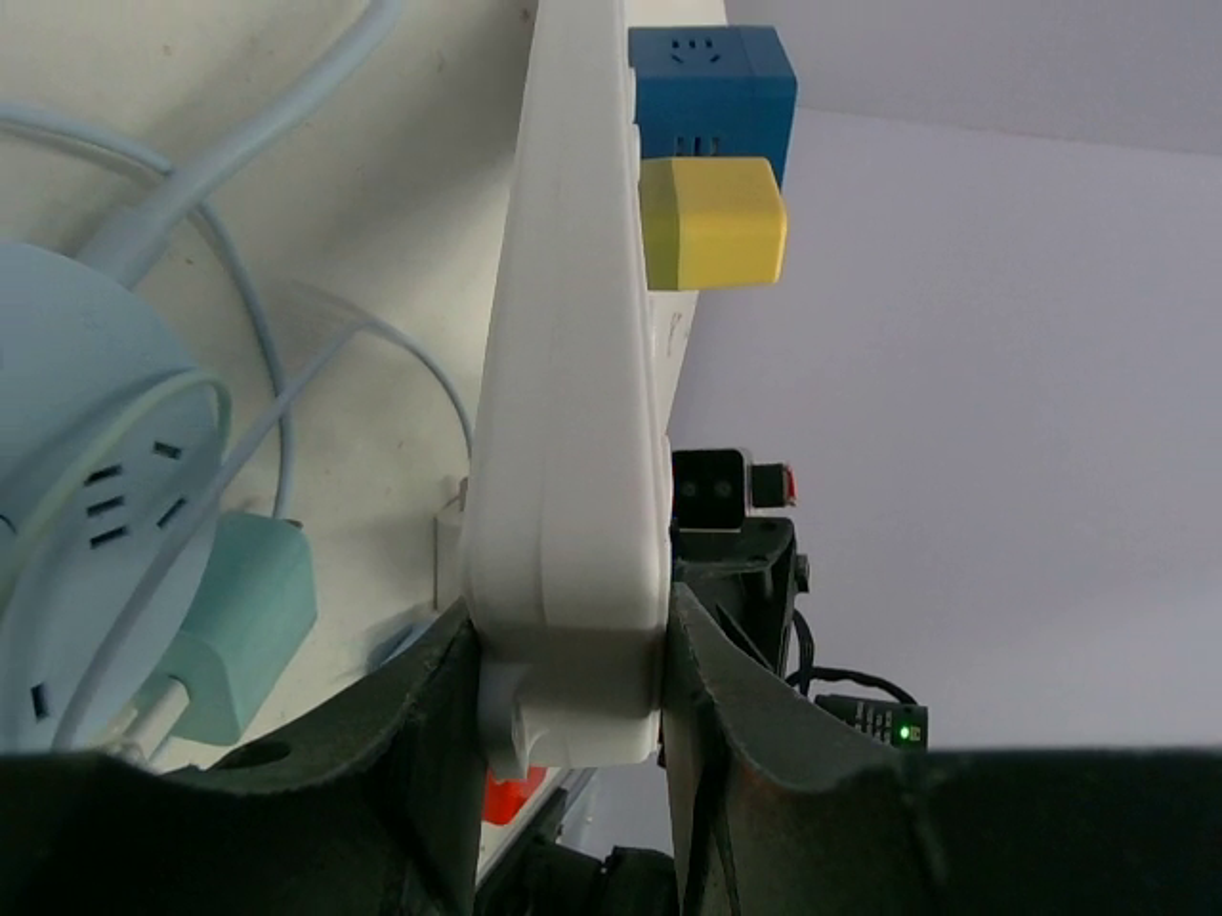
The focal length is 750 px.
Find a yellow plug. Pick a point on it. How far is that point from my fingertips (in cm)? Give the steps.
Where the fingertips would meet: at (582, 587), depth ~ 14.8 cm
Yellow plug: at (715, 224), depth ~ 22.2 cm
Forward = object depth - fingertip depth = 22.2 - 14.8 = 7.4 cm
Right of the fingertips ~ 3.6 cm
Down from the fingertips ~ -9.6 cm
Total distance = sqrt(forward**2 + right**2 + down**2) = sqrt(7.4**2 + 3.6**2 + (-9.6)**2) = 12.6 cm
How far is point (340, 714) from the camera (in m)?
0.08
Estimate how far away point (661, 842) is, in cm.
89.0
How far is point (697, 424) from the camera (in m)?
0.88
